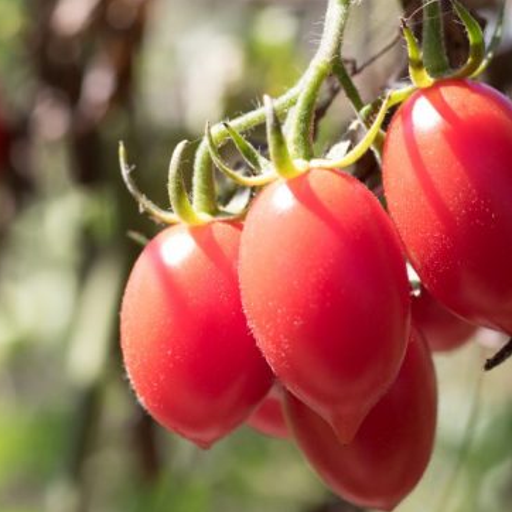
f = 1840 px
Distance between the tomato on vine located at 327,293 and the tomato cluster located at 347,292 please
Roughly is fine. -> around 4 mm
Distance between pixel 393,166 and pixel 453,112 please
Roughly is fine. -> around 15 mm
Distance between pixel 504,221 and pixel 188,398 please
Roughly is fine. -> around 72 mm
